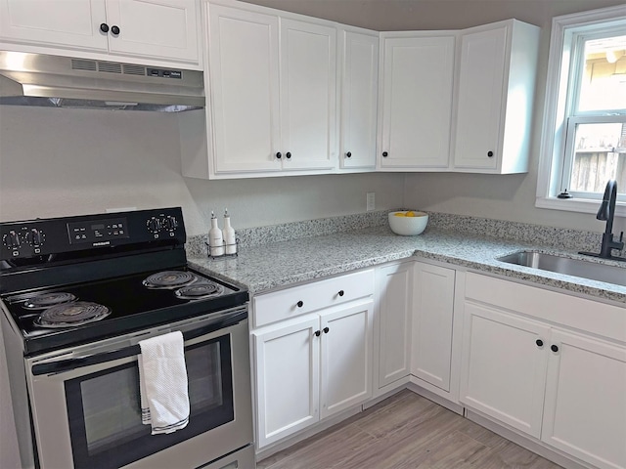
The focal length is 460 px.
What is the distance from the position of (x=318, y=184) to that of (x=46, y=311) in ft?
5.54

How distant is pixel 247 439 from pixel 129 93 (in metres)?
1.50

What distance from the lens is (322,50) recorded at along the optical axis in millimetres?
2395

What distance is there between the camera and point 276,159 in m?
2.30

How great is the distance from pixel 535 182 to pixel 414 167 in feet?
2.29

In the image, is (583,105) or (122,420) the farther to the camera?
(583,105)

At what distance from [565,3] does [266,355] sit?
2374 mm

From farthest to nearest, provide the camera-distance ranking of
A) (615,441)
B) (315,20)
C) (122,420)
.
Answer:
(315,20) > (615,441) > (122,420)

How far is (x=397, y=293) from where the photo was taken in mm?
2537

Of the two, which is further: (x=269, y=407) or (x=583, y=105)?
(x=583, y=105)

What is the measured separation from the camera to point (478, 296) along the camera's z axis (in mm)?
2291

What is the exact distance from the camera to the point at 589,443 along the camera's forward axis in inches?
77.9

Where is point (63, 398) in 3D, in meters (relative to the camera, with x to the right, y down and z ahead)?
(-0.79, 0.52, 1.46)

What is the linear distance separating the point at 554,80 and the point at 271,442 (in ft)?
7.85

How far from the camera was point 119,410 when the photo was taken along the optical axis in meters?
1.59

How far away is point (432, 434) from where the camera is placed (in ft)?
7.78

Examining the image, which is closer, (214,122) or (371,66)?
(214,122)

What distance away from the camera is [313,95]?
2400 millimetres

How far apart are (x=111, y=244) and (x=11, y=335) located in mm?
533

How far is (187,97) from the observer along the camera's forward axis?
6.40 ft

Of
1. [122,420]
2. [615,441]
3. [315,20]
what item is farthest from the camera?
[315,20]

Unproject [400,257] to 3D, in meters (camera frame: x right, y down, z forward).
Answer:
(0.47, 0.12, 2.45)

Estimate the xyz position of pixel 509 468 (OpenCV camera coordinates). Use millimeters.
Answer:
(907, 1083, 2125)
